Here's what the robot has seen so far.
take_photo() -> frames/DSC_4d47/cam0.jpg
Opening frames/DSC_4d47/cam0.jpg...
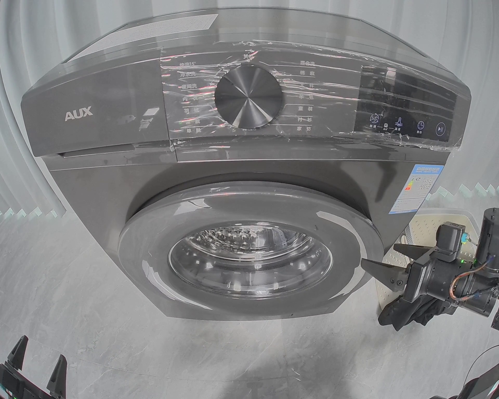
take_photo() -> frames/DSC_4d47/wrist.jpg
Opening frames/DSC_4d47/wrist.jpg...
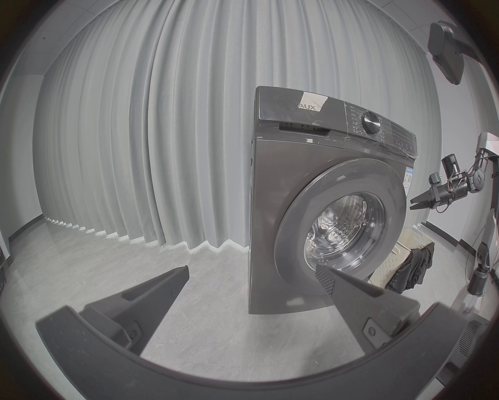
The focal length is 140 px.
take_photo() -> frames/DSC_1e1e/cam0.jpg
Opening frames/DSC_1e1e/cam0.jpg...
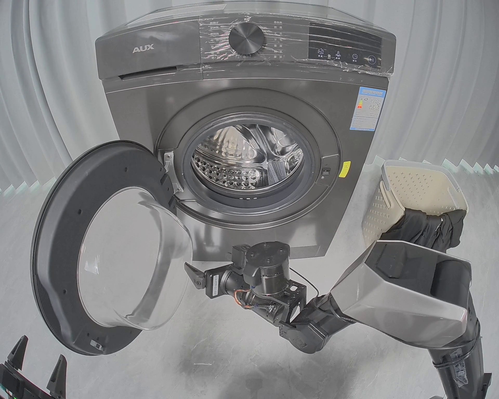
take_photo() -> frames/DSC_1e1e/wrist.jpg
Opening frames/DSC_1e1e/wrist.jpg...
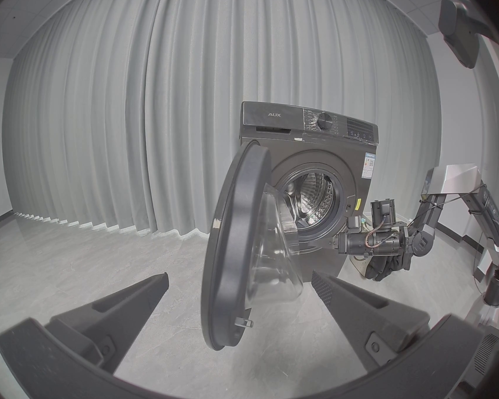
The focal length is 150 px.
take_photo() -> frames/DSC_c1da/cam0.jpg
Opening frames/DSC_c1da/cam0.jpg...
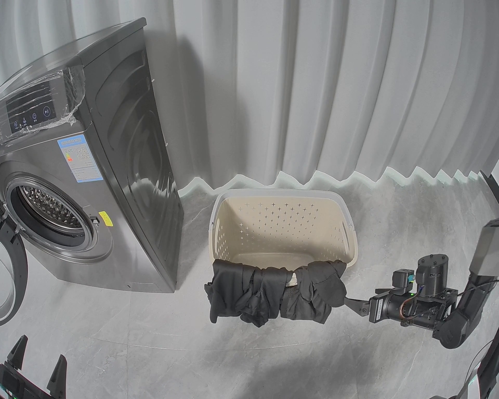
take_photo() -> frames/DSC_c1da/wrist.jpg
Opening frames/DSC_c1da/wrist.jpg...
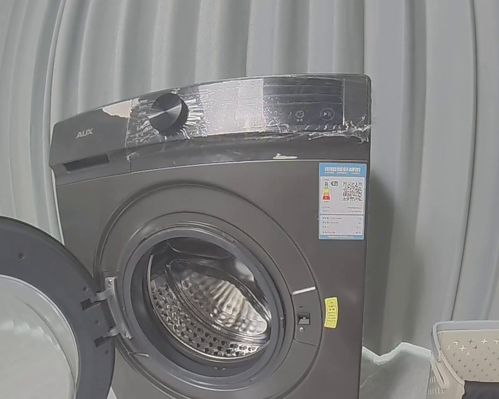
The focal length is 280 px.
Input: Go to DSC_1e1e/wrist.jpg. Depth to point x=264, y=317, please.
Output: 583mm.
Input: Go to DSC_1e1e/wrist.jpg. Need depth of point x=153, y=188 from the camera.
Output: 995mm.
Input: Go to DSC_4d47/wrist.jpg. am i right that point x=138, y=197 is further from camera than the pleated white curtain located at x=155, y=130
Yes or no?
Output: Yes.
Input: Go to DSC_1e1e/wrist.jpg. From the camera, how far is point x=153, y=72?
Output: 719mm.
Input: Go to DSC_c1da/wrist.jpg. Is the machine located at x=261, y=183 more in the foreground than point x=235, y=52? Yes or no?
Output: Yes.
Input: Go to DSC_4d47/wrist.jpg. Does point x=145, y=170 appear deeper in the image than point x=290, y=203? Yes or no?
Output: Yes.
